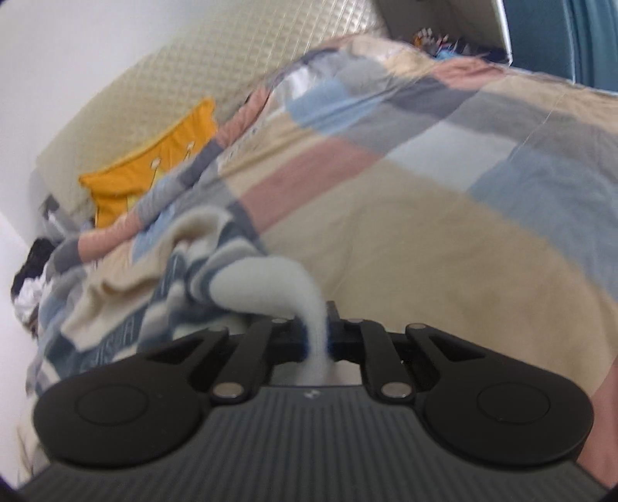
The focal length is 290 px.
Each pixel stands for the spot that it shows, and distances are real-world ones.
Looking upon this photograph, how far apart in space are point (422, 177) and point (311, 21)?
1.094 meters

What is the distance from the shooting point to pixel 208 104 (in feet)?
3.166

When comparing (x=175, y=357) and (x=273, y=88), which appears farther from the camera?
(x=273, y=88)

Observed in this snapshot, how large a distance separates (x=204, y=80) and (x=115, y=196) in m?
0.587

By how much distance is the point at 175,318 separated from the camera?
304 mm

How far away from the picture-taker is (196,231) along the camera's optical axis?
453 millimetres

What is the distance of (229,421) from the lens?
4.6 cm

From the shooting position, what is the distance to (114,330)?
0.410 meters

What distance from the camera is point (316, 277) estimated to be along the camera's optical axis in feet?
1.045

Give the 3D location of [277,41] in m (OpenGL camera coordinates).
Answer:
(-0.158, 0.840, -1.010)

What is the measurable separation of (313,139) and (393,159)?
0.798ft

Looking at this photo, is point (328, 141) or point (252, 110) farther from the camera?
point (252, 110)

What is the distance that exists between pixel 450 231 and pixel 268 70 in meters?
1.102

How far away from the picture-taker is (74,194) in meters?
0.967

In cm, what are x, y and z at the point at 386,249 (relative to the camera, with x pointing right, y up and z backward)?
(7.8, -1.3, -30.5)

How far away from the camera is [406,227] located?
317mm

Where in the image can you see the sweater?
[270, 286]

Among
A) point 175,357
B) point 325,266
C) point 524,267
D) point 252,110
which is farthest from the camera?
point 252,110
